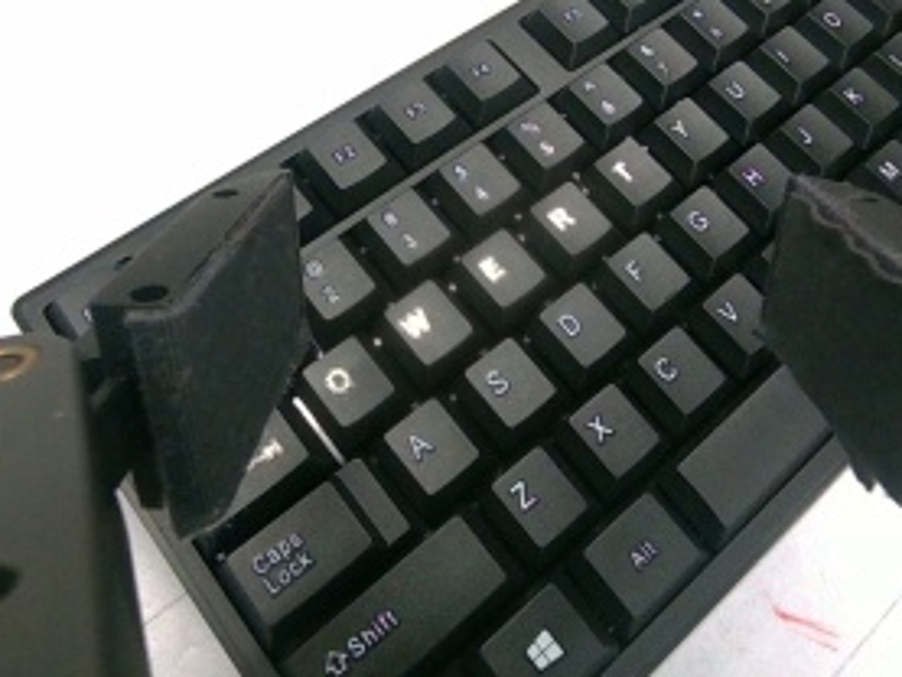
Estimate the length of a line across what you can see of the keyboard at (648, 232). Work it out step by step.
Actual size ≈ 13.0 cm
Edge pixels: (514, 7), (809, 502)
Size in pixels = sqrt((809 - 514)^2 + (502 - 7)^2) = 576 px
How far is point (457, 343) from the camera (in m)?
0.136
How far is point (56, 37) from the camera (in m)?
0.184
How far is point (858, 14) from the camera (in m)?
0.179
